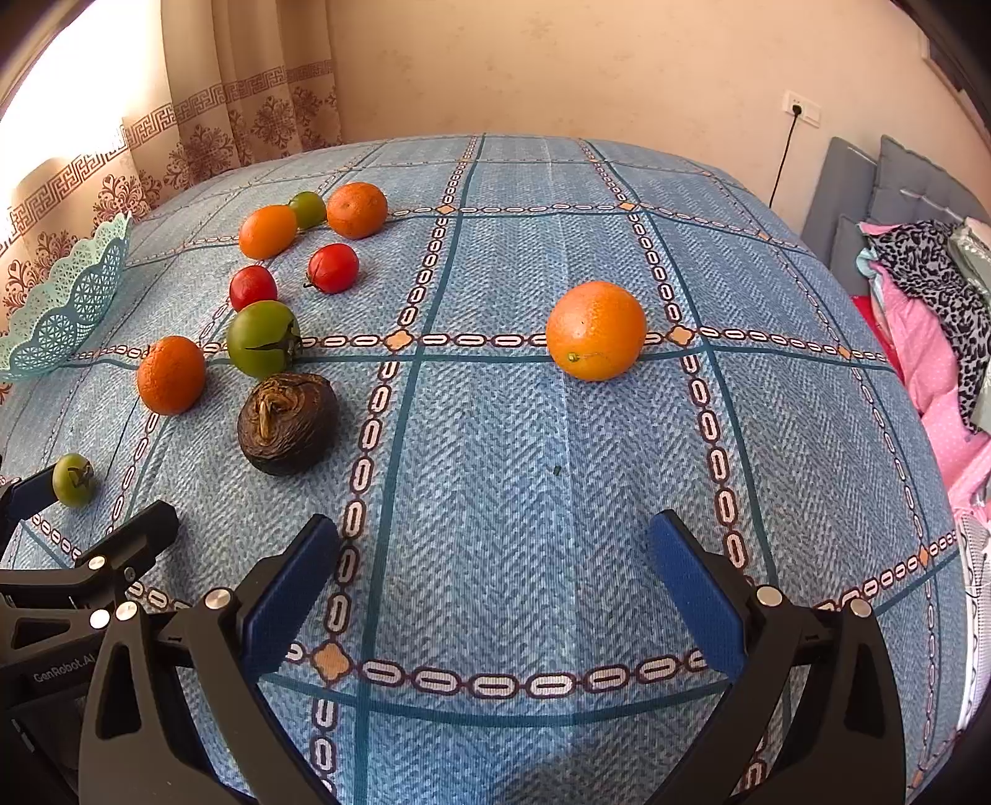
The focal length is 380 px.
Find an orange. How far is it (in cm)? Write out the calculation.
Pixel: (596, 325)
Edges: (553, 309), (639, 352)
Span in the image = sqrt((639 - 553)^2 + (352 - 309)^2) = 96 px
True span: about 3.5 cm
Depth = focal length * true span / span in the image = 380 * 3.5 / 96 = 13.9 cm
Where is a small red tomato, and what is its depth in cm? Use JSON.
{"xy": [253, 283], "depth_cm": 16.2}
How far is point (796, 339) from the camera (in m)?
0.16
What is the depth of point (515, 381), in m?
0.15
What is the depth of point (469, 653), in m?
0.09
